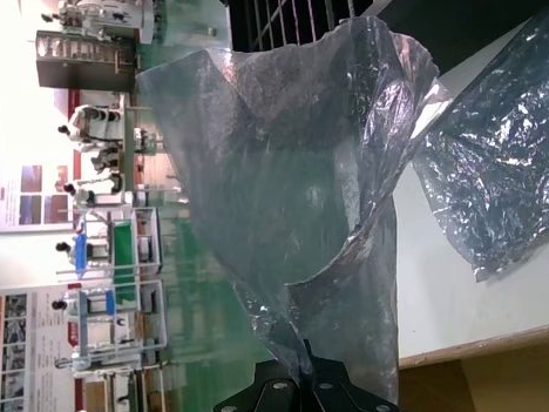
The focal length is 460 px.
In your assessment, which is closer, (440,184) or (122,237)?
(440,184)

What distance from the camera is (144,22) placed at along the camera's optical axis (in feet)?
19.168

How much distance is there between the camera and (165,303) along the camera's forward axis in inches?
235.93

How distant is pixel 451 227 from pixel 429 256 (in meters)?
0.059

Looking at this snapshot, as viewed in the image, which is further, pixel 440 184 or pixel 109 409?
pixel 109 409

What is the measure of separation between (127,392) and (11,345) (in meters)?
1.640

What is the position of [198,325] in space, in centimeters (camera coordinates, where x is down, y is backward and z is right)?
(117.0, -457.6, -74.0)

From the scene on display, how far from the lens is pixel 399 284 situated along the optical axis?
59.0 centimetres

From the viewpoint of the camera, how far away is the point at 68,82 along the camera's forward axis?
22.726 ft

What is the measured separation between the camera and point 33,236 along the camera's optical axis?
21.012ft

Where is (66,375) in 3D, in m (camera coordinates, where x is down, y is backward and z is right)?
(2.181, -6.040, -2.691)

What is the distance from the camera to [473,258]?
0.467 metres

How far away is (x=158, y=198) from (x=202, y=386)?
278.4 cm

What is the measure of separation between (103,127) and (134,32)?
2.756m

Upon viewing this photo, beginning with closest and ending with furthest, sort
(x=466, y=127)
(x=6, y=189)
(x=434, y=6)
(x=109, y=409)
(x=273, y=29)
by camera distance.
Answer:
(x=434, y=6) < (x=466, y=127) < (x=273, y=29) < (x=109, y=409) < (x=6, y=189)

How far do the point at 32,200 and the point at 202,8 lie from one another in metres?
3.947

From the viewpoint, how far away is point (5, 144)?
6.591 m

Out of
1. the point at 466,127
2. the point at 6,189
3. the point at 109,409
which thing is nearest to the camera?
the point at 466,127

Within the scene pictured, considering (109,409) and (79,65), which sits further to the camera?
(79,65)

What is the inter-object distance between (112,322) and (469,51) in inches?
241.88

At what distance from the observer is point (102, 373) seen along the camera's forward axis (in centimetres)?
580.3

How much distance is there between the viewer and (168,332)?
5.848 m

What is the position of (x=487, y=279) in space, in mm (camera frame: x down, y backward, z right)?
(74, -460, 214)
